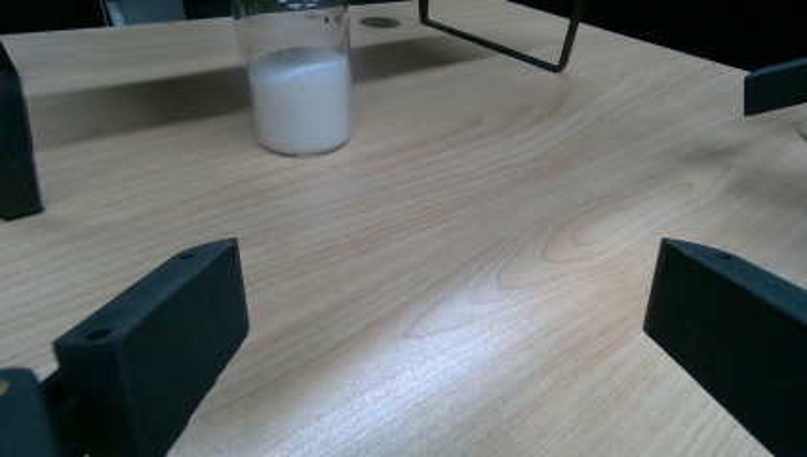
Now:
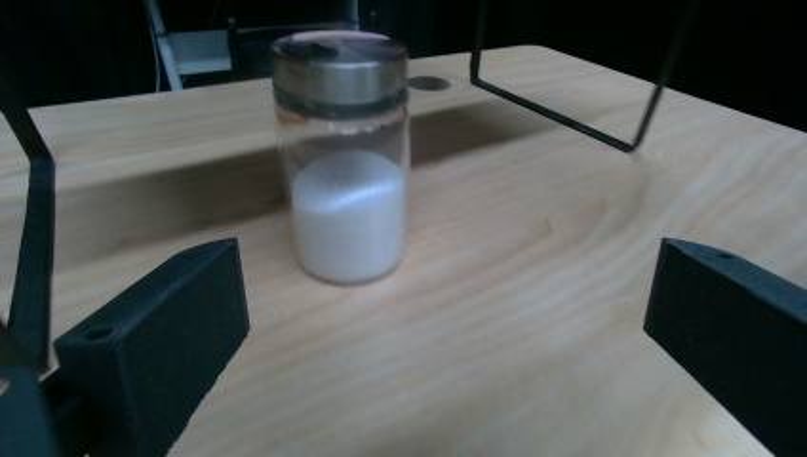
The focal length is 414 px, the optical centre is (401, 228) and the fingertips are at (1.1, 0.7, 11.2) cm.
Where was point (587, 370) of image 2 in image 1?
[496, 203]
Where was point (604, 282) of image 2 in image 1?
[519, 154]
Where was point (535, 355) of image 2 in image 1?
[456, 196]
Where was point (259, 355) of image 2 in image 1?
[227, 200]
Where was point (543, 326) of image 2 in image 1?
[465, 180]
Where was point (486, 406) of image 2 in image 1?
[412, 224]
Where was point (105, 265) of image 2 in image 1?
[82, 146]
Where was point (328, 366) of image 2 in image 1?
[283, 205]
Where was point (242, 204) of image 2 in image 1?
[207, 106]
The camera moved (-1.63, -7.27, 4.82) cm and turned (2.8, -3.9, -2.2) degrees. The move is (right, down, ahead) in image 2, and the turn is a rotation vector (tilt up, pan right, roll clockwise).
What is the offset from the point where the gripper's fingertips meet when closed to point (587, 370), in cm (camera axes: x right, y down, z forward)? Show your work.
Match in image 1: (496, 203)
Lens distortion: small
Without the rotation = (496, 203) rotated by (-2.8, 3.9, 2.2) degrees = (527, 227)
Disparity in y = 227 − 370 = -143 px
Pixels from centre = 227 − 228 = -1 px
Depth = (focal length × move down − pixels from centre × move ahead) / disparity = (414 × (-7.27) − (-1) × 4.82) / (-143) = (-3009.78 − (-4.82)) / (-143) = -3004.96 / (-143) = 21.0 cm
Right of the camera = (x − centre x) × depth / focal length = (587 − 401) × 21.0 / 414 = 9.4 cm
Down from the camera = (y − centre y) × depth / focal length = (370 − 228) × 21.0 / 414 = 7.2 cm
Offset = (right, down, depth) − fingertips = (9.4, 7.2, 21.0) − (1.1, 0.7, 11.2) = (8.3, 6.5, 9.8) cm
If I closed now, would that point be between the fingertips? no
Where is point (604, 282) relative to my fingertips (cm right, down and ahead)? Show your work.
Match in image 1: (519, 154)
Lens distortion: small
Without the rotation = (519, 154) rotated by (-2.8, 3.9, 2.2) degrees = (552, 178)
Disparity in y = 178 − 282 = -104 px
Pixels from centre = 178 − 228 = -50 px
Depth = (focal length × move down − pixels from centre × move ahead) / disparity = (414 × (-7.27) − (-50) × 4.82) / (-104) = (-3009.78 − (-241)) / (-104) = -2768.78 / (-104) = 26.6 cm
Right of the camera = (x − centre x) × depth / focal length = (604 − 401) × 26.6 / 414 = 13.0 cm
Down from the camera = (y − centre y) × depth / focal length = (282 − 228) × 26.6 / 414 = 3.5 cm
Offset = (right, down, depth) − fingertips = (13.0, 3.5, 26.6) − (1.1, 0.7, 11.2) = (11.9, 2.8, 15.4) cm
If I closed now, would that point be between the fingertips? no
